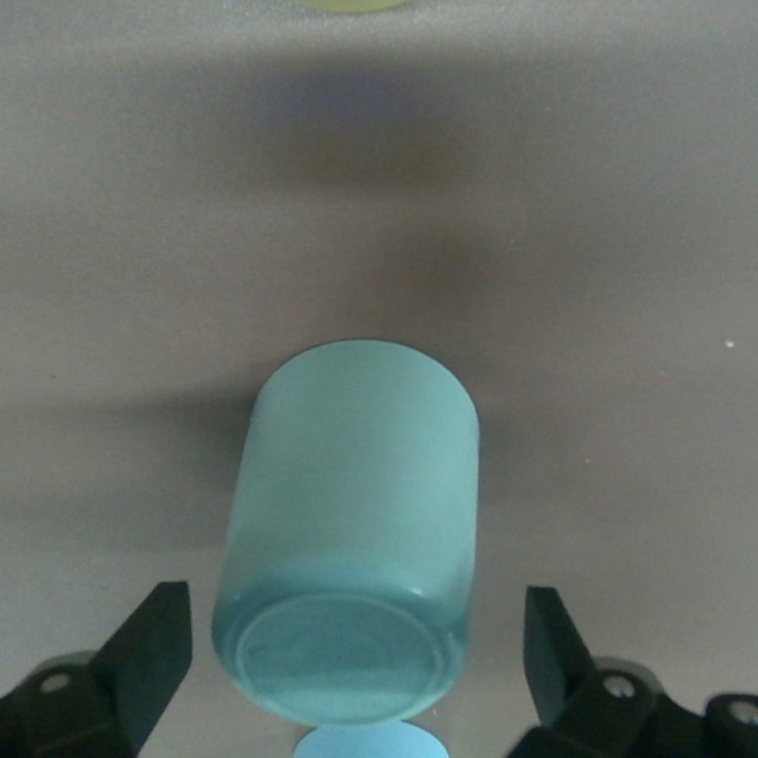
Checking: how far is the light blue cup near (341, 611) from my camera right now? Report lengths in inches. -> 4.8 inches
